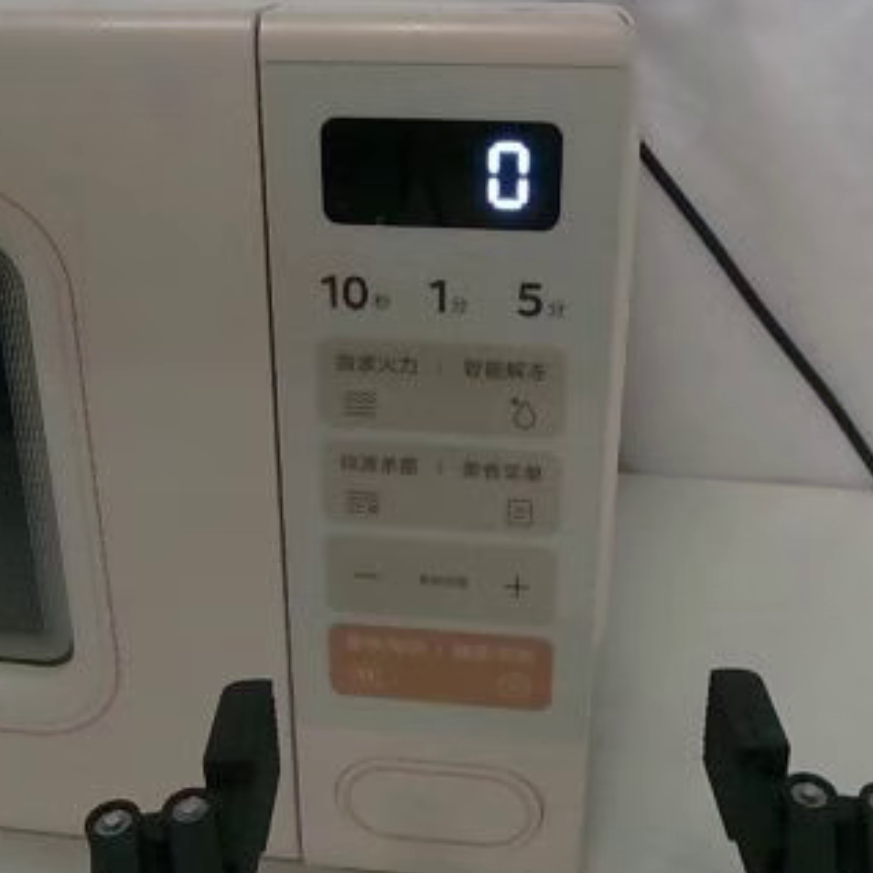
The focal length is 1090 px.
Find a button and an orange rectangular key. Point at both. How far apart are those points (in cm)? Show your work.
Button: at (446, 802), depth ≈ 29.2 cm
Orange rectangular key: at (446, 665), depth ≈ 27.6 cm
Difference across the image ≈ 4.2 cm
Depth difference = 29.2 - 27.6 = 1.6 cm
Distance = sqrt(difference across the image^2 + depth difference^2) = sqrt(4.2^2 + 1.6^2) = 4.5 cm
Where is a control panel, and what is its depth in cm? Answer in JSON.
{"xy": [446, 509], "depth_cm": 25.9}
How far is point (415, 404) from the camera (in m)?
0.25
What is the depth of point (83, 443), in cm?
27.0
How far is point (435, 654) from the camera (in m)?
0.28
